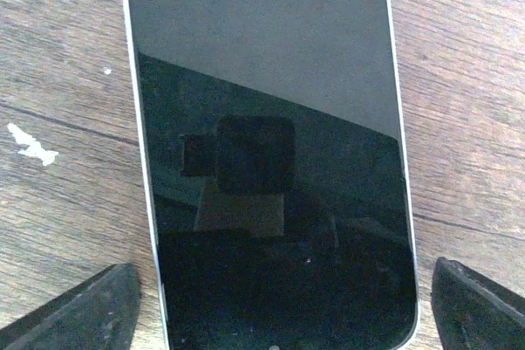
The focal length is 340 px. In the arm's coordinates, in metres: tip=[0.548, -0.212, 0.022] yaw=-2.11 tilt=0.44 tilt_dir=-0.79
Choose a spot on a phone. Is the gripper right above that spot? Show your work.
Phone: at (262, 51)
Spot straight below the gripper: (284, 282)
Error right in the picture ≈ -0.005 m
Error up in the picture ≈ 0.063 m
Picture right, in the arm's axes = (cos(yaw), sin(yaw)) = (cos(-2.11), sin(-2.11)) = (-0.513, -0.858)
Picture up, in the arm's axes = (-sin(yaw), cos(yaw)) = (0.858, -0.513)
Move = error right × picture right + error up × picture up = -0.005 × (-0.513, -0.858) + 0.063 × (0.858, -0.513) = (0.057, -0.028) m
Goal = tip + move = (0.548, -0.212) + (0.057, -0.028) = (0.605, -0.240) m
Length of the move = √(0.057² + (-0.028)²) = 0.064 m
Lined up (within 0.02 m)? 0.064 ≥ 0.02, so no
